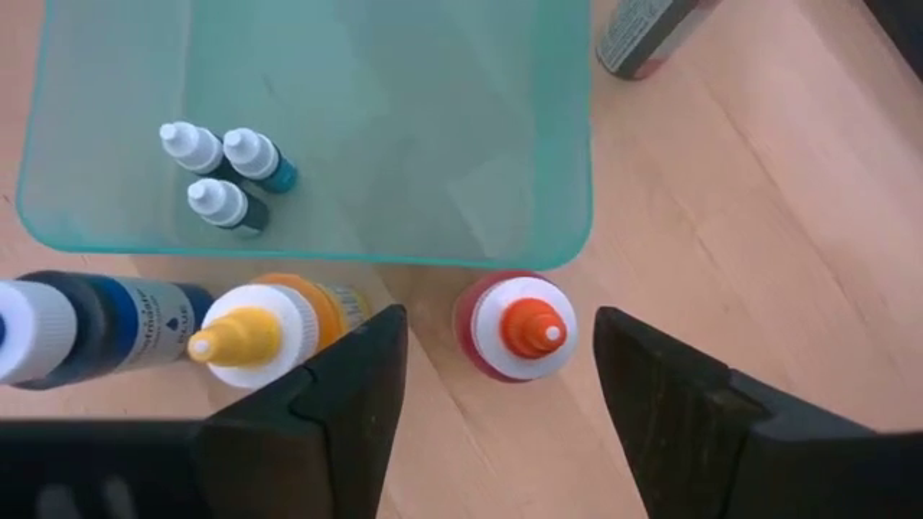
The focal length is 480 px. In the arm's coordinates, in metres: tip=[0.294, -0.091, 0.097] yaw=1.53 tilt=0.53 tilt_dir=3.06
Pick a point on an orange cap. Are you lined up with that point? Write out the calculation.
Orange cap: pixel (515, 330)
Where the gripper would land: (498, 339)
Offset right in the image ≈ 0.004 m
Offset up in the image ≈ 0.002 m
Image right, in the arm's axes = (cos(yaw), sin(yaw)) = (cos(1.53), sin(1.53)) = (0.041, 0.999)
Image up, in the arm's axes = (-sin(yaw), cos(yaw)) = (-0.999, 0.041)
Move = offset right × image right + offset up × image up = 0.004 × (0.041, 0.999) + 0.002 × (-0.999, 0.041) = (-0.002, 0.004) m
Goal = tip + move = (0.294, -0.091) + (-0.002, 0.004) = (0.292, -0.087) m
Length of the move = √((-0.002)² + 0.004²) = 0.004 m
Lined up (within 0.02 m)? 0.004 < 0.02, so yes
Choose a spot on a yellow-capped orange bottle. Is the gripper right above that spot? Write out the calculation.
Yellow-capped orange bottle: pixel (267, 330)
Where the gripper would land: (498, 339)
Offset right in the image ≈ -0.057 m
Offset up in the image ≈ 0.002 m
Image right, in the arm's axes = (cos(yaw), sin(yaw)) = (cos(1.53), sin(1.53)) = (0.041, 0.999)
Image up, in the arm's axes = (-sin(yaw), cos(yaw)) = (-0.999, 0.041)
Move = offset right × image right + offset up × image up = -0.057 × (0.041, 0.999) + 0.002 × (-0.999, 0.041) = (-0.004, -0.057) m
Goal = tip + move = (0.294, -0.091) + (-0.004, -0.057) = (0.290, -0.148) m
Length of the move = √((-0.004)² + (-0.057)²) = 0.057 m
Lined up (within 0.02 m)? 0.057 ≥ 0.02, so no
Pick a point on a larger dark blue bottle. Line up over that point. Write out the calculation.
Larger dark blue bottle: pixel (87, 330)
Where the gripper would land: (498, 339)
Offset right in the image ≈ -0.118 m
Offset up in the image ≈ 0.001 m
Image right, in the arm's axes = (cos(yaw), sin(yaw)) = (cos(1.53), sin(1.53)) = (0.041, 0.999)
Image up, in the arm's axes = (-sin(yaw), cos(yaw)) = (-0.999, 0.041)
Move = offset right × image right + offset up × image up = -0.118 × (0.041, 0.999) + 0.001 × (-0.999, 0.041) = (-0.006, -0.118) m
Goal = tip + move = (0.294, -0.091) + (-0.006, -0.118) = (0.288, -0.209) m
Length of the move = √((-0.006)² + (-0.118)²) = 0.118 m
Lined up already (within 0.02 m)? 0.118 ≥ 0.02, so no
